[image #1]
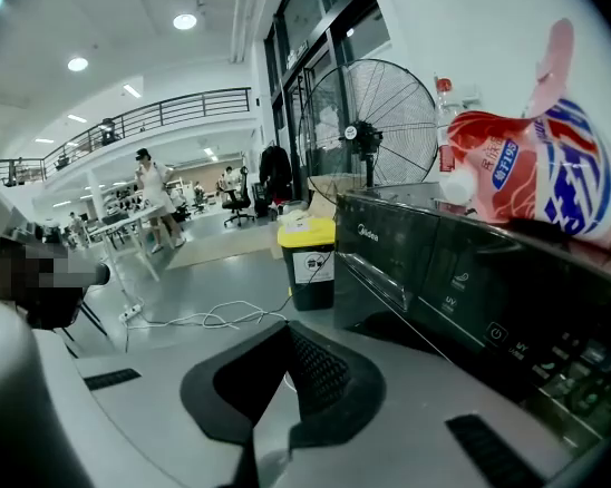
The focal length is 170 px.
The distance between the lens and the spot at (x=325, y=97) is one hundred seventy-six centimetres.
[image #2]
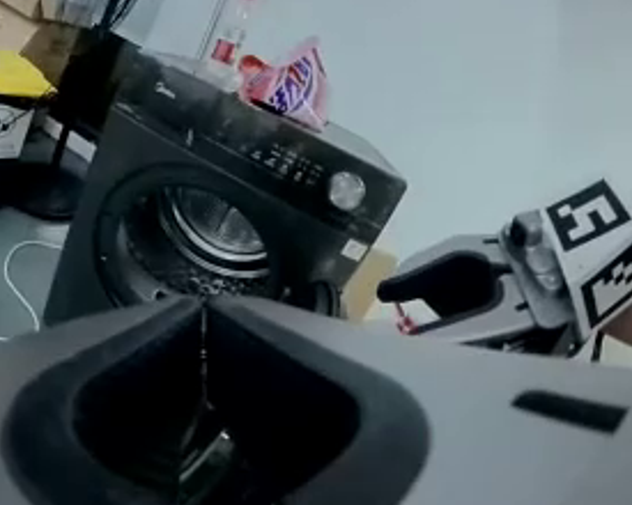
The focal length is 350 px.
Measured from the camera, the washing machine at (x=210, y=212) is one hundred eighteen centimetres away.
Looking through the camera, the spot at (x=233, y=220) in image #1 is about three hundred seventy-one centimetres away.
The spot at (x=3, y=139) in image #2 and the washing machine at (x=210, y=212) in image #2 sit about seventy-eight centimetres from each other.
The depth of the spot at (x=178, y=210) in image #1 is four hundred thirty-one centimetres.
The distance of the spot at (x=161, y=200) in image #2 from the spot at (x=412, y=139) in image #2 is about ninety-eight centimetres.
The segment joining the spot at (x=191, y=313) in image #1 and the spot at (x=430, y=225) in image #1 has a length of one hundred fifty-one centimetres.
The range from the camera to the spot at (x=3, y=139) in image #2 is seventy-nine centimetres.
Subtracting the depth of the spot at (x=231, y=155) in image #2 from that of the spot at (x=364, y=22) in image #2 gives fifty-four centimetres.
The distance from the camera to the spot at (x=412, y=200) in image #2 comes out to one hundred forty-six centimetres.
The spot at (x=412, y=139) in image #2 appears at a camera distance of one hundred thirty-five centimetres.
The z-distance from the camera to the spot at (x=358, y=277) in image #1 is twenty-nine centimetres.
